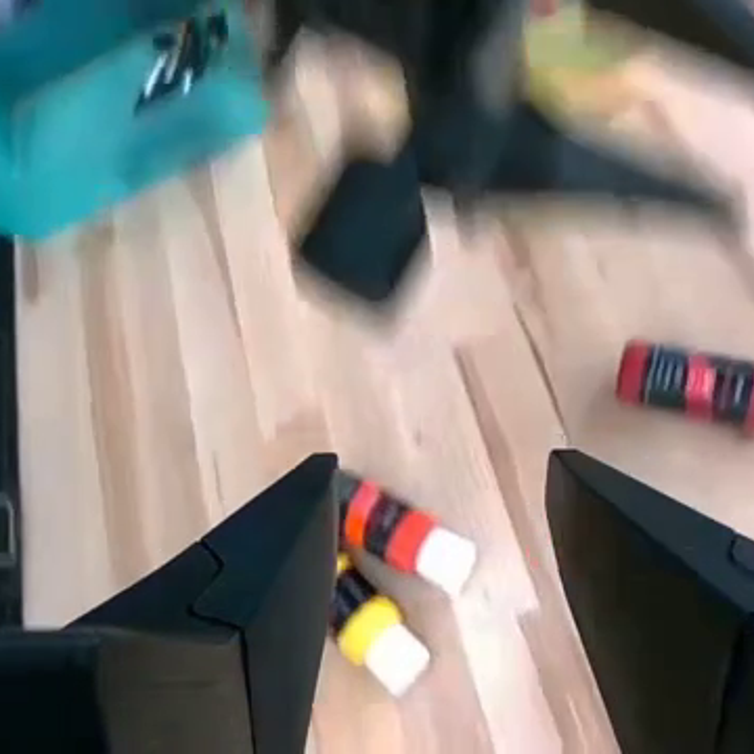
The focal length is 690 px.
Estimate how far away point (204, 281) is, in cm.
49.4
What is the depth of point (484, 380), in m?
0.400
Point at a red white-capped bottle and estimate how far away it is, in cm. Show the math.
Location: (711, 388)
Opposite edges: (723, 426), (735, 358)
Size in the image = sqrt((735 - 723)**2 + (426 - 358)**2) = 69 px
True size ~ 3.4 cm
Depth = focal length * true size / size in the image = 690 * 3.4 / 69 = 34.0 cm
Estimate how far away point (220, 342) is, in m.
0.469
